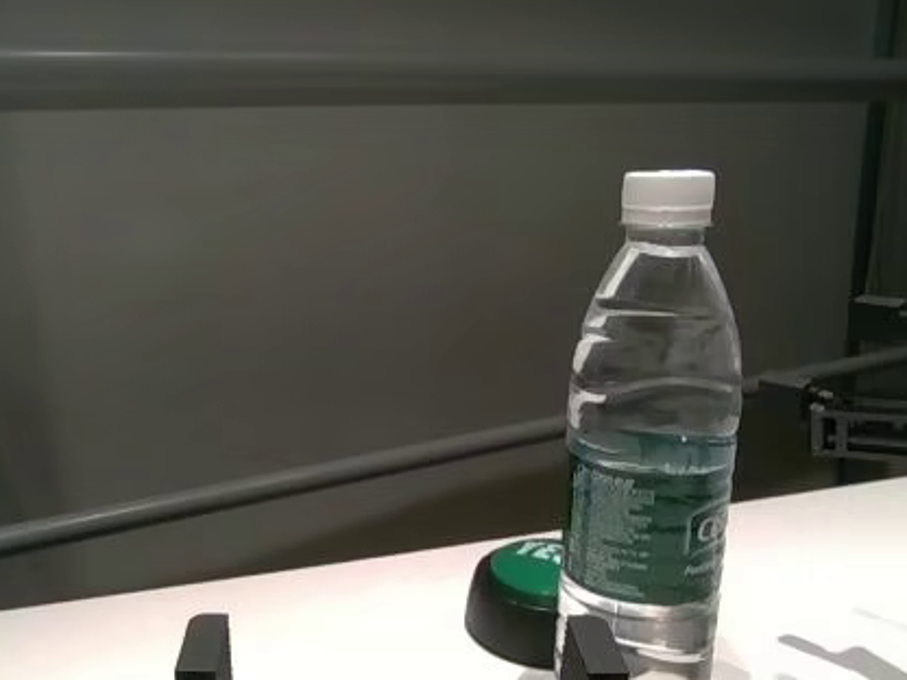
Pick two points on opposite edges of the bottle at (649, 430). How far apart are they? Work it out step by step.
Physical size ≈ 6.0 cm
Edge pixels: (567, 422), (736, 439)
Size in pixels = √((736 - 567)² + (439 - 422)²) = 170 px
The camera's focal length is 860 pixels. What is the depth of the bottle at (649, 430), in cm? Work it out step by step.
Depth = focal length × physical size / size in pixels = 860 × 6.0 / 170 = 30.4 cm
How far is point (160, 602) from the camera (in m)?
0.475
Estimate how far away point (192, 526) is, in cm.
97.0
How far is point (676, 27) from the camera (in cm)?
105.3
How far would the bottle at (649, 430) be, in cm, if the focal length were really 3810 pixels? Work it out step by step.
Depth = focal length × physical size / size in pixels = 3810 × 6.0 / 170 = 134.5 cm
